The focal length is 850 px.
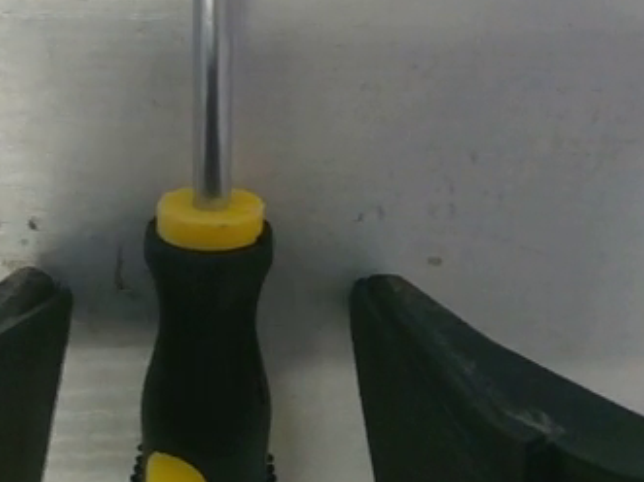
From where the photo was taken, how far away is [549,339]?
0.16 metres

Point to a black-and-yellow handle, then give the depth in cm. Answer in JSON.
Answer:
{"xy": [205, 379], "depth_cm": 13.7}

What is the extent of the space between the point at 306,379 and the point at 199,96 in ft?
0.20

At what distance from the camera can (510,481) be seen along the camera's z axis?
0.250ft

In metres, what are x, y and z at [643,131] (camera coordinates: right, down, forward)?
(0.052, -0.018, 0.143)

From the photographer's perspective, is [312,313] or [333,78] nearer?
[333,78]

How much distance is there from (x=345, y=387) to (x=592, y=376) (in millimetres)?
46

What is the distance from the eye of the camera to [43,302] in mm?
131

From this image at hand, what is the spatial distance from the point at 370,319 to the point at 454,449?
46 mm

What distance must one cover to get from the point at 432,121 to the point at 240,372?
0.05 m

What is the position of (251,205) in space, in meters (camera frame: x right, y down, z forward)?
(-0.011, -0.006, 0.132)

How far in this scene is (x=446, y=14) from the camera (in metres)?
0.13

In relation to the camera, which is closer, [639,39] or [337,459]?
[639,39]

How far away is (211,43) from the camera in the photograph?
12.8cm

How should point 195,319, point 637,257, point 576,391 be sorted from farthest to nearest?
point 637,257, point 195,319, point 576,391

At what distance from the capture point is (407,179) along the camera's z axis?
0.472 ft

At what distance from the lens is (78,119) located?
0.438 ft

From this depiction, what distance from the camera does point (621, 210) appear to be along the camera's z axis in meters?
0.15
